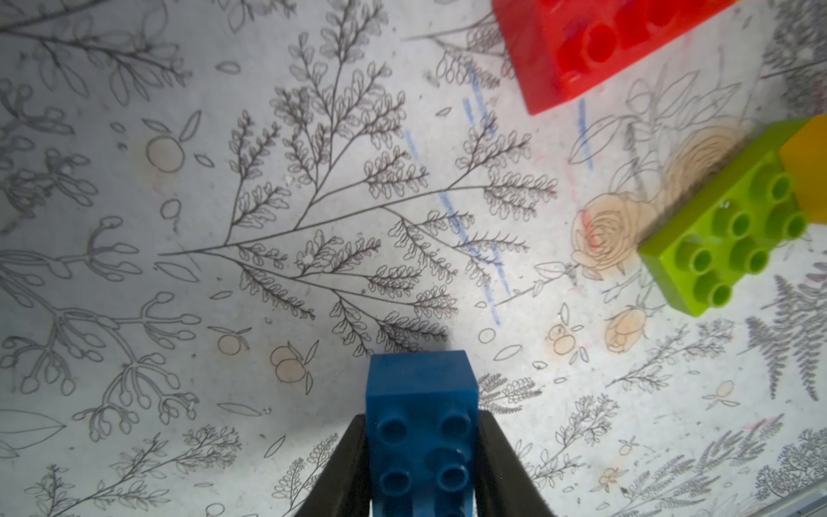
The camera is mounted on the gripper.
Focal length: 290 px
Query: Looking at the image, is the green brick at (724, 233) situated on the gripper's left or right?
Result: right
Query: For a student exercise: find the displacement, in the gripper frame, from the fingertips to the blue brick at (421, 388). (Unit: inches)
Result: right: 0.0 inches, up: 0.9 inches, back: 0.2 inches
Query: Where does the red brick at (591, 44) sit, left or right, with respect to the gripper?
Result: right
Query: At what distance from the camera does the red brick at (591, 44) appear? (Unit: inches)
Result: 2.7 inches
Query: End effector frame, image vertical: up or down toward the red brick at (591, 44)?
Result: up
Query: What is the remaining forward travel for the fingers to reach the green brick at (724, 233)? (Unit: inches)
Result: 1.0 inches
